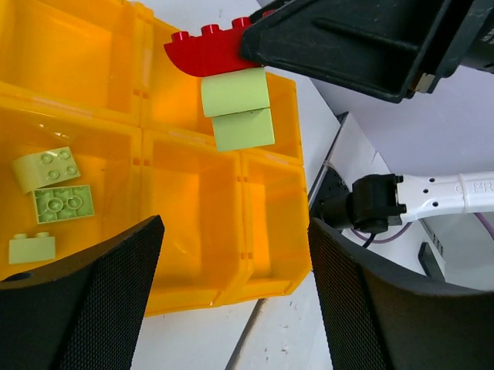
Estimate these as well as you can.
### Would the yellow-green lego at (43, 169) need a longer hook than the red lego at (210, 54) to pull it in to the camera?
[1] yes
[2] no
1

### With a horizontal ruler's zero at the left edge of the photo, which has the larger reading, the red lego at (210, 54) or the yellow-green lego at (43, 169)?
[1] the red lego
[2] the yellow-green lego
1

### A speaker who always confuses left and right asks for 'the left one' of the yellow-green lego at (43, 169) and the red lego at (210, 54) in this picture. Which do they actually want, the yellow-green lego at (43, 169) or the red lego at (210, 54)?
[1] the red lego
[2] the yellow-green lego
1

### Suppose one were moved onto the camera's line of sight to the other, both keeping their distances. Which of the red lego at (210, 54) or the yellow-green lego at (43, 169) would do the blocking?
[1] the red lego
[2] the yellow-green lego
1

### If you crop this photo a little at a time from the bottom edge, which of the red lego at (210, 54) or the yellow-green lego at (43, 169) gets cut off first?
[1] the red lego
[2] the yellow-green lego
2

